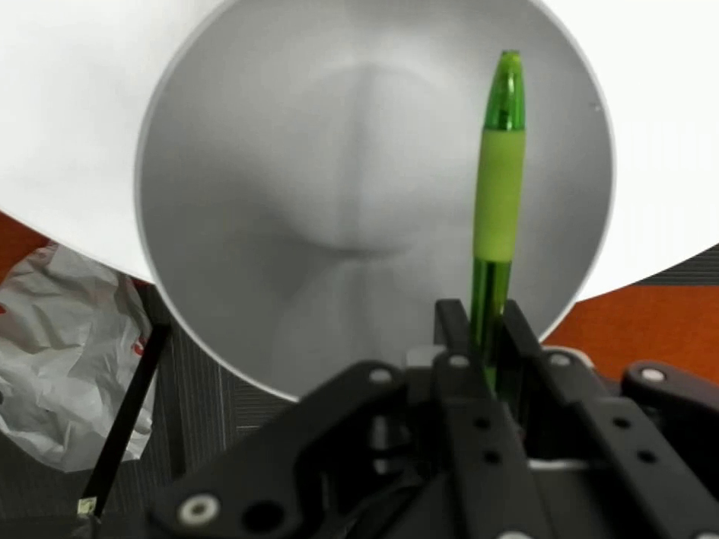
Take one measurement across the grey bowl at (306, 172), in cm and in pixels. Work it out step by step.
Real size ~ 16.2 cm
Edge pixels: (137, 199), (610, 199)
Size in the image = 610 - 137 = 473 px
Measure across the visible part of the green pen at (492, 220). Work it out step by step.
Real size ~ 1.1 cm
Edge pixels: (474, 219), (517, 222)
Size in the image = sqrt((517 - 474)**2 + (222 - 219)**2) = 43 px
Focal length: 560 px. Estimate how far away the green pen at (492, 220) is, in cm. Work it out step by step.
Distance from the camera = focal length * real size / size in the image = 560 * 1.1 / 43 = 14.3 cm
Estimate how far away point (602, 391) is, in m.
0.114
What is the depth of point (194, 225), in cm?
20.8
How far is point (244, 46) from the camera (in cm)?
19.0
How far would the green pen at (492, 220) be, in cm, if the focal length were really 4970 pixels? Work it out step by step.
Distance from the camera = focal length * real size / size in the image = 4970 * 1.1 / 43 = 127.1 cm
